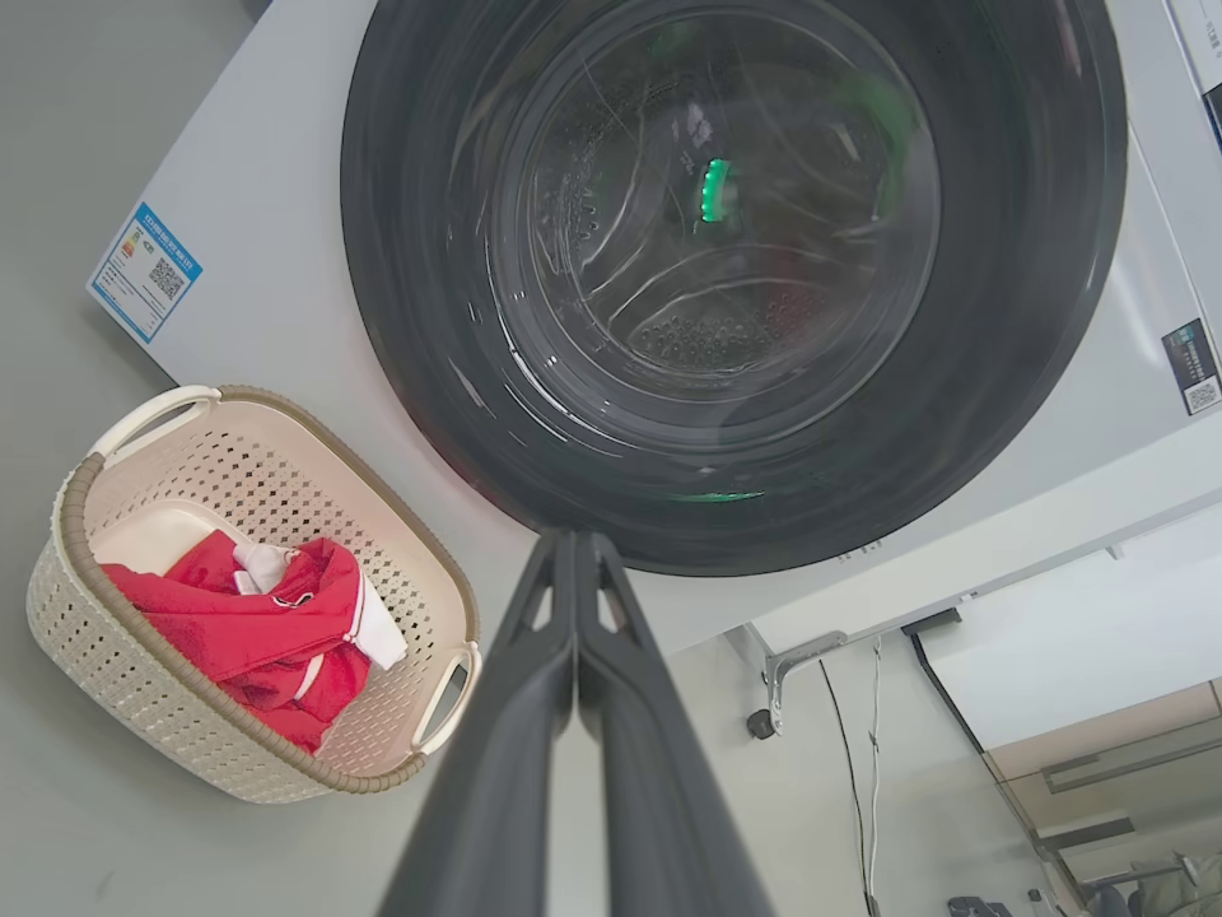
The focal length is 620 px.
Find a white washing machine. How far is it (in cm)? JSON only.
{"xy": [920, 201], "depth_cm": 36.8}
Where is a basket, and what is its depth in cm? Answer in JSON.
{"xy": [242, 469], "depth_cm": 49.4}
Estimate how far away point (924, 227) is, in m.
0.373
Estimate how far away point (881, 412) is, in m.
0.412
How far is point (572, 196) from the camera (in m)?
0.427
